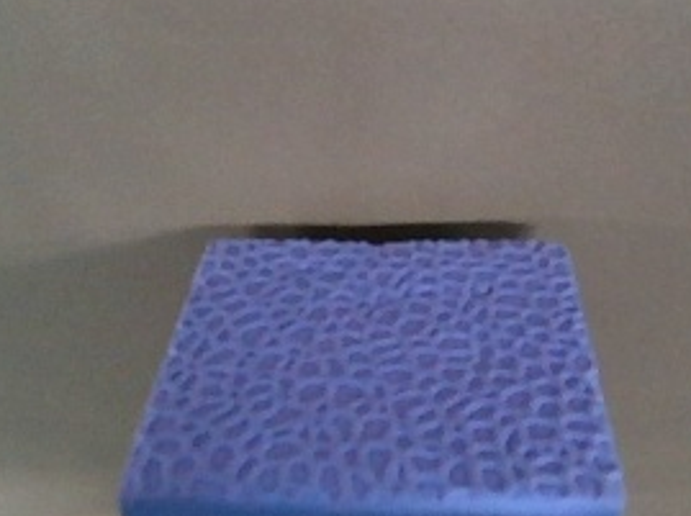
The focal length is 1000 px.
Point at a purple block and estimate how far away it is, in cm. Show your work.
Position in the image: (373, 491)
Endpoints: (127, 472), (620, 472)
Apparent size = 620 - 127 = 493 px
True size ≈ 5.9 cm
Distance from the camera = focal length × true size / apparent size = 1000 × 5.9 / 493 = 12.0 cm
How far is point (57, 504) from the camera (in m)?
0.205
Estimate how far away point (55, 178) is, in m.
0.163
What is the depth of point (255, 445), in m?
0.121
